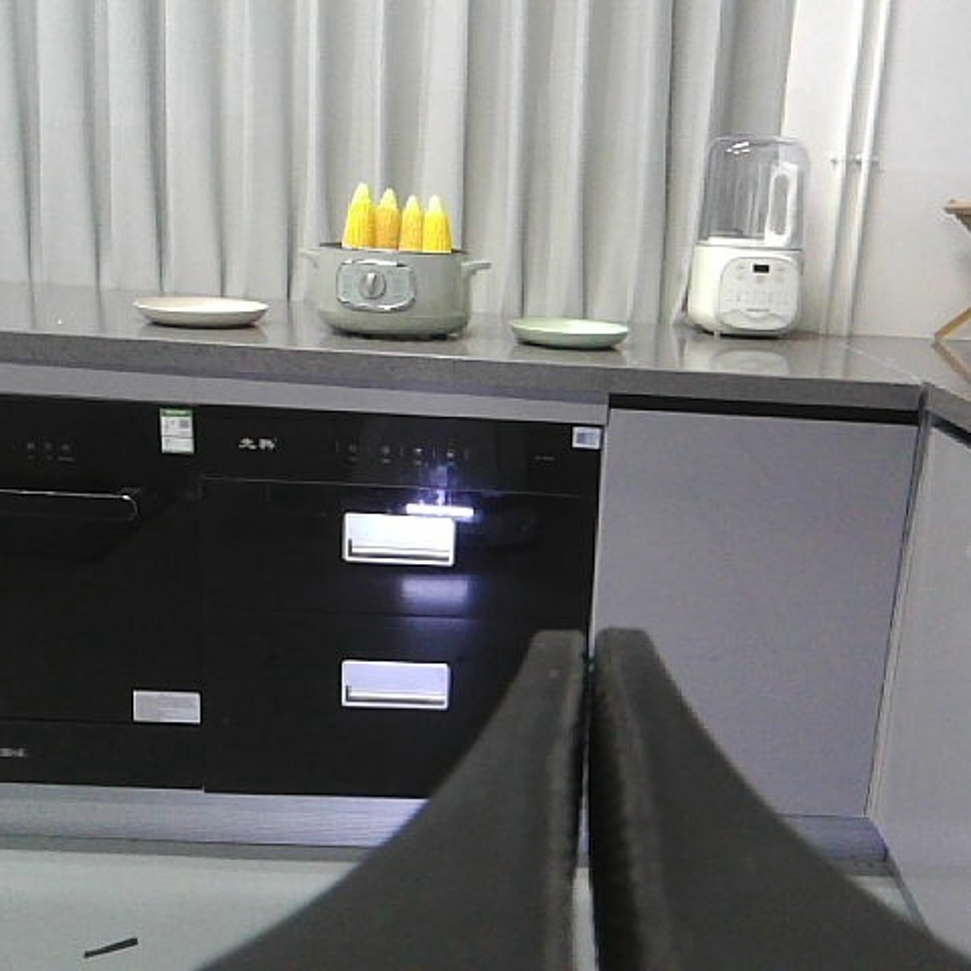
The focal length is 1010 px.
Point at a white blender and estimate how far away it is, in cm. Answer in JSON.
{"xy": [745, 274], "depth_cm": 183.7}
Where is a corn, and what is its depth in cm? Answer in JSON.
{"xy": [413, 217], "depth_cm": 168.2}
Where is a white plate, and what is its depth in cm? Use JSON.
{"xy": [174, 312], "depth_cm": 152.2}
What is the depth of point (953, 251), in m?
2.055
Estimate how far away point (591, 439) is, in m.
1.483
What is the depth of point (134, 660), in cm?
154.8
